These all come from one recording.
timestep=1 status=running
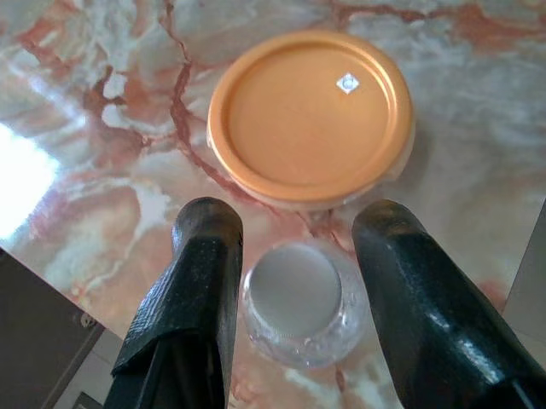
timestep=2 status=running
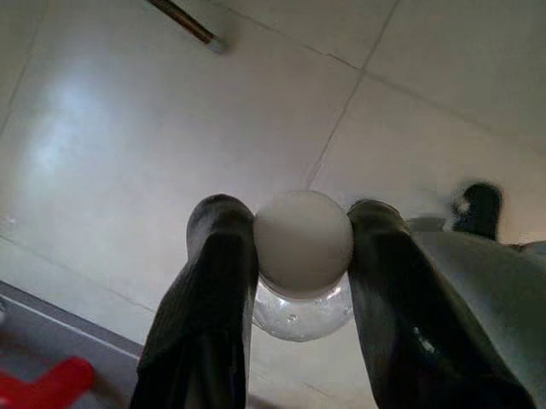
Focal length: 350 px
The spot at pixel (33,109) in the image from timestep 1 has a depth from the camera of 32.9cm.
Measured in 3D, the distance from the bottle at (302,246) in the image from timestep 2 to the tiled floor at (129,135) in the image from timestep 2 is 67.5cm.
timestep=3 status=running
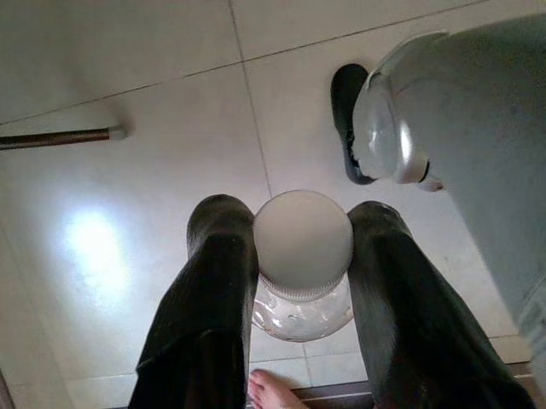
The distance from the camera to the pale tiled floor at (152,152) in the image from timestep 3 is 65.2cm.
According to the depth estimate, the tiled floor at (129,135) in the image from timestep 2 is 67.8cm from the camera.
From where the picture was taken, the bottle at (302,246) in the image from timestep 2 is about 8.6cm away.
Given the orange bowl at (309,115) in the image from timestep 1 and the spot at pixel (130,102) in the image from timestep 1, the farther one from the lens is the spot at pixel (130,102) in the image from timestep 1.
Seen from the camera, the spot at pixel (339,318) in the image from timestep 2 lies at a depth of 10.5cm.
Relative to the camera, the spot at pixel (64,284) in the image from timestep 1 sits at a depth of 26.3cm.
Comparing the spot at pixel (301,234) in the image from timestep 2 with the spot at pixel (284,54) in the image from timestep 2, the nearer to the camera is the spot at pixel (301,234) in the image from timestep 2.
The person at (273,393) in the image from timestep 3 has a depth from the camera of 71.8cm.
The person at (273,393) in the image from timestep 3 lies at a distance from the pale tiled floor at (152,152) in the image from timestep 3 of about 54.7cm.
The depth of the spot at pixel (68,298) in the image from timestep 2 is 73.8cm.
